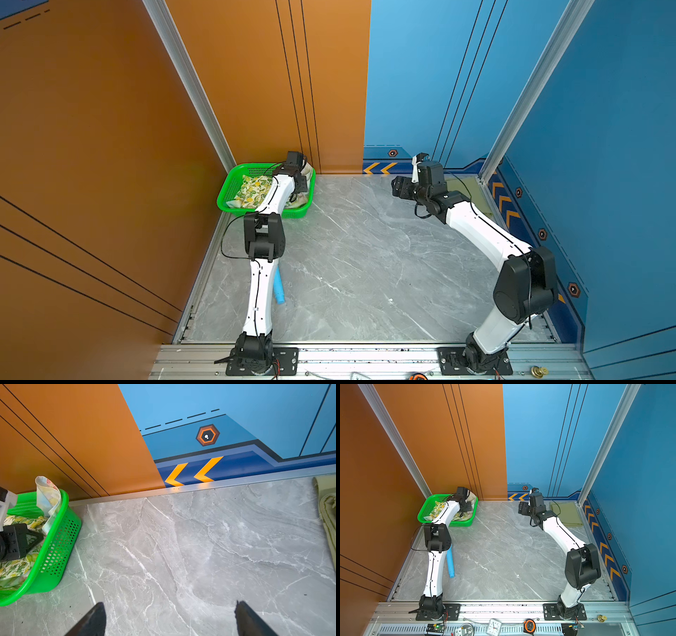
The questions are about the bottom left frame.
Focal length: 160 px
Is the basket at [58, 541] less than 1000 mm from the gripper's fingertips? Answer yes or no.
yes
